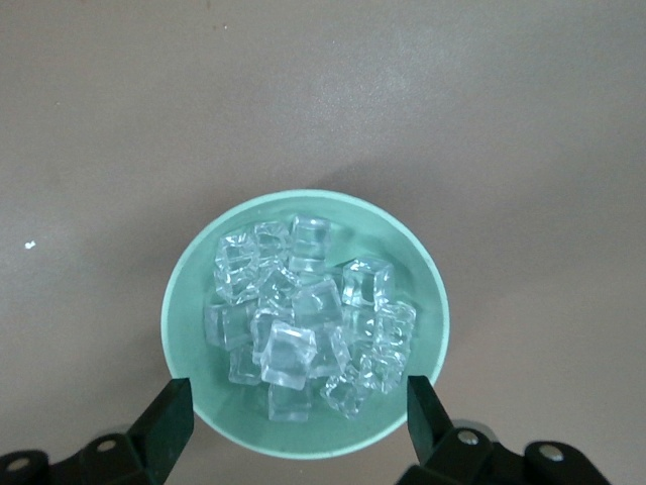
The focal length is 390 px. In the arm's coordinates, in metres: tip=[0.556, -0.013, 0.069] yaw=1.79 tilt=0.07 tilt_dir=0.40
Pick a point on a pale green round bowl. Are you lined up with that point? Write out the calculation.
Pale green round bowl: at (193, 303)
Going straight down, the gripper lands at: (303, 336)
Gap right in the picture ≈ -0.054 m
Gap up in the picture ≈ 0.023 m
Picture right, in the arm's axes = (cos(yaw), sin(yaw)) = (cos(1.79), sin(1.79)) = (-0.217, 0.976)
Picture up, in the arm's axes = (-sin(yaw), cos(yaw)) = (-0.976, -0.217)
Move = gap right · picture right + gap up · picture up = -0.054 · (-0.217, 0.976) + 0.023 · (-0.976, -0.217) = (-0.011, -0.058) m
Target = tip + move = (0.556, -0.013) + (-0.011, -0.058) = (0.545, -0.071) m
Length of the move = √((-0.011)² + (-0.058)²) = 0.059 m
Lined up (within 0.02 m)? 0.059 ≥ 0.02, so no
